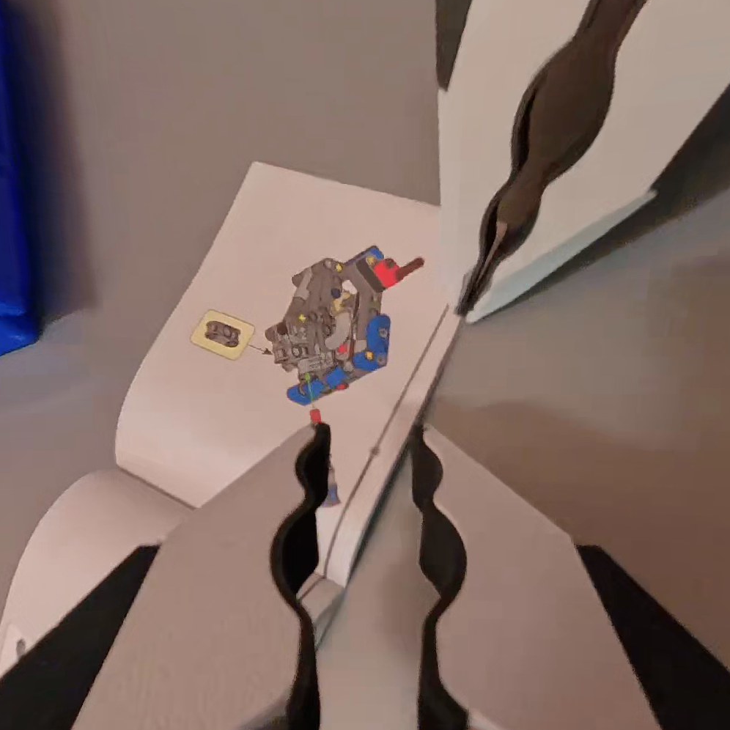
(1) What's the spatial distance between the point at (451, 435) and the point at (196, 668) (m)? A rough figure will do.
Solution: 0.14 m
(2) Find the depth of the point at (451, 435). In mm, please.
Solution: 195 mm
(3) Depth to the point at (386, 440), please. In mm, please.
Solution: 192 mm
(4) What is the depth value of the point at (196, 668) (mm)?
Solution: 69 mm
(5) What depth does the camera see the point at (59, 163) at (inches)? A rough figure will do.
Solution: 11 in
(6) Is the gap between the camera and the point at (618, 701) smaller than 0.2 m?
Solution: yes
